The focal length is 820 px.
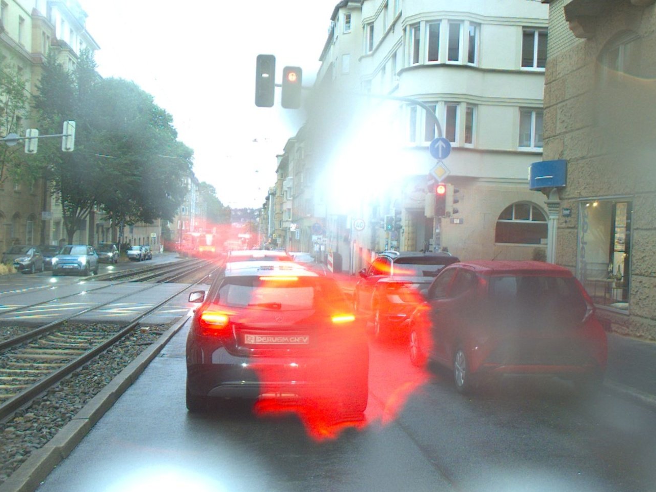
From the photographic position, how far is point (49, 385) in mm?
9068

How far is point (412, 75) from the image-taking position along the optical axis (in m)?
35.0

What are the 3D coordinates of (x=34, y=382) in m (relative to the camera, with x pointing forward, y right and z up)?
(10.08, -3.66, -1.63)

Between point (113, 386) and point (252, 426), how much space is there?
7.43ft

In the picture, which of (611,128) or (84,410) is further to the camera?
(611,128)

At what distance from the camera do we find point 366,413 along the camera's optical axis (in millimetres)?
7850

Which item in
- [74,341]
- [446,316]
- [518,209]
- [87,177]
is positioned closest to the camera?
[446,316]

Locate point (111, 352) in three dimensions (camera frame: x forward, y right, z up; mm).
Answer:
(12810, -3414, -1597)

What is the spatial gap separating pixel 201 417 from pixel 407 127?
1144 inches

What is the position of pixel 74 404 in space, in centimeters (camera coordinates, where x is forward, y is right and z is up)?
(812, -255, -152)

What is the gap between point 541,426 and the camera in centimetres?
907

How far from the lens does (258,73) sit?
2173cm

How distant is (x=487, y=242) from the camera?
35014mm

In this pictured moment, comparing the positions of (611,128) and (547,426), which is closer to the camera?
(547,426)

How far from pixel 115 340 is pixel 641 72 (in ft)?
33.6

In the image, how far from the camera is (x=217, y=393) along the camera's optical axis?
24.5ft

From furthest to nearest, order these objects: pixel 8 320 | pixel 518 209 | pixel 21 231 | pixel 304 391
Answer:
pixel 21 231 > pixel 518 209 > pixel 8 320 > pixel 304 391

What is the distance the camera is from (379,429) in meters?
7.43

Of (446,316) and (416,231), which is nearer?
(446,316)

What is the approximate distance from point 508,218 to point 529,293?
31281mm

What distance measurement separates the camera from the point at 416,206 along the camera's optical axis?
35.0 meters

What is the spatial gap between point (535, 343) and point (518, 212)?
31.8m

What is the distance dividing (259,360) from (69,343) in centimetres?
799
